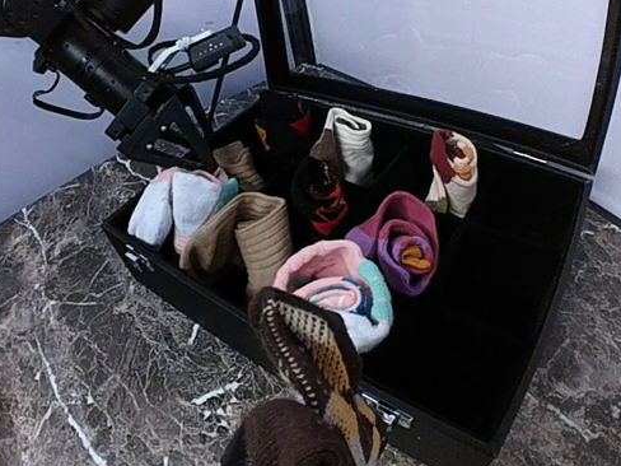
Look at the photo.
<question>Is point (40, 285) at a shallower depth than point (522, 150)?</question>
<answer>no</answer>
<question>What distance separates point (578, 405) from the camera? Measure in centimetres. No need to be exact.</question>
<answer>26 centimeters</answer>
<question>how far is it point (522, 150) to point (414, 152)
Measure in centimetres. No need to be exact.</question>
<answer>10 centimeters</answer>
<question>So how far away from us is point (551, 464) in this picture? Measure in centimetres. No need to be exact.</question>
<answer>23 centimeters</answer>
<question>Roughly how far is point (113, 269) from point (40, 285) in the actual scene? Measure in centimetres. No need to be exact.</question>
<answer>10 centimeters</answer>
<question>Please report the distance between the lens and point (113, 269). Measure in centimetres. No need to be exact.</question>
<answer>42 centimeters</answer>
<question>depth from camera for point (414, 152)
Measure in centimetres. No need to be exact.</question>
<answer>39 centimeters</answer>
